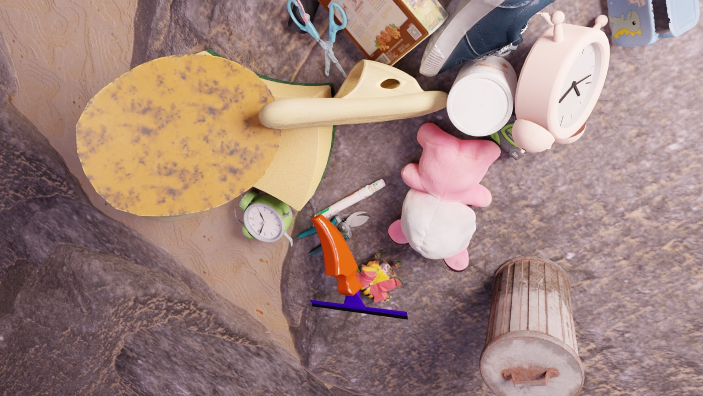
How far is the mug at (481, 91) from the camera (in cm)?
65.7
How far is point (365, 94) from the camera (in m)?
0.640
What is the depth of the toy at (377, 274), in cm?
89.2
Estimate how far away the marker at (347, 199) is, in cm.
84.9
